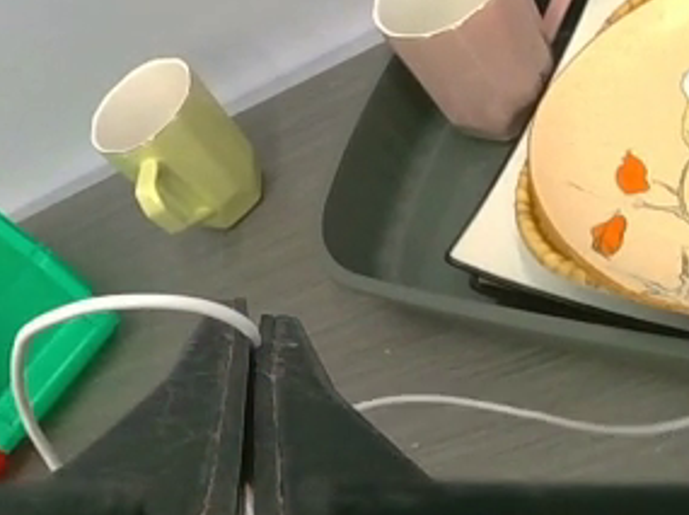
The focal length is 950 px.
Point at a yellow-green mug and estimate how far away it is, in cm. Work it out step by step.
Position in the image: (165, 141)
Endpoints: (120, 83), (235, 224)
Apparent span = √((235 - 120)² + (224 - 83)²) = 182 px
Physical span ≈ 12.6 cm
Depth = focal length × physical span / apparent span = 950 × 12.6 / 182 = 65.8 cm
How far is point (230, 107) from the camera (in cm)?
78.5
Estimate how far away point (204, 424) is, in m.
0.10
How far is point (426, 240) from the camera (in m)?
0.57
